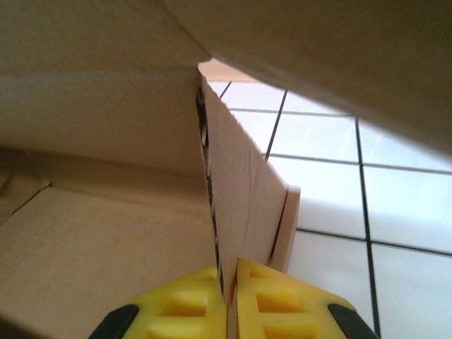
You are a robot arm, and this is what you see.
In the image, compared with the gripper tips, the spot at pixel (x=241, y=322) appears lower.
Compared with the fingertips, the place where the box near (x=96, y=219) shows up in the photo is higher.
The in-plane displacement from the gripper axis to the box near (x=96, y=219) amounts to 0.12 meters to the left and 0.08 meters down.
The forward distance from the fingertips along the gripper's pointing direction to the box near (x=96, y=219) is 0.14 meters.
